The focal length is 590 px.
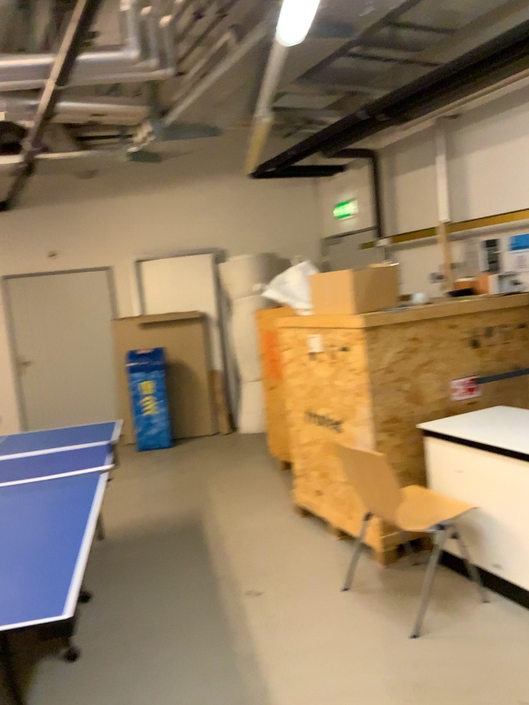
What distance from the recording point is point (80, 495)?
2578mm

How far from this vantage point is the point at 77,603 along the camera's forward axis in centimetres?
308

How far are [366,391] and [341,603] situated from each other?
108 centimetres

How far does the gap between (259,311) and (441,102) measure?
1938 mm

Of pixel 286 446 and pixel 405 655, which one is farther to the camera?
pixel 286 446

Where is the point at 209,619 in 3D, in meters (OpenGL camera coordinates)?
(-0.26, -1.33, -2.86)

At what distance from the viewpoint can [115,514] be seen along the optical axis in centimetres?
437

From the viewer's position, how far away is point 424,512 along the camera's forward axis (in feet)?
9.05

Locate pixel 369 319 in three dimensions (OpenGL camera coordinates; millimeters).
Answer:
(579, 138, -3223)

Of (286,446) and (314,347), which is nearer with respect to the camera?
(314,347)

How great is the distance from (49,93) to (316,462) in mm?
2976

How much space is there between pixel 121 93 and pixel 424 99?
2.14 metres

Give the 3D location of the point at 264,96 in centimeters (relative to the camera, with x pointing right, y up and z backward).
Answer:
(1, 146, -348)

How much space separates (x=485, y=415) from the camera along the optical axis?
3254 millimetres

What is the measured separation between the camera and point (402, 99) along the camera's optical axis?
4.25 meters

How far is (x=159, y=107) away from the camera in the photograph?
453cm

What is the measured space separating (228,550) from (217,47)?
9.67 ft

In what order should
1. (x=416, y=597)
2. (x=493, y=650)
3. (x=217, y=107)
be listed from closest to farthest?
(x=493, y=650)
(x=416, y=597)
(x=217, y=107)

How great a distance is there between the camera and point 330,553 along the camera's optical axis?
342 centimetres

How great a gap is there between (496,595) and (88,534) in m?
1.94

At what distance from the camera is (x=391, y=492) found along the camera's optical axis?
2.63m

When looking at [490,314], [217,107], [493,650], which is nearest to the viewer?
[493,650]

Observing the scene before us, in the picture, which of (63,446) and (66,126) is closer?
(63,446)
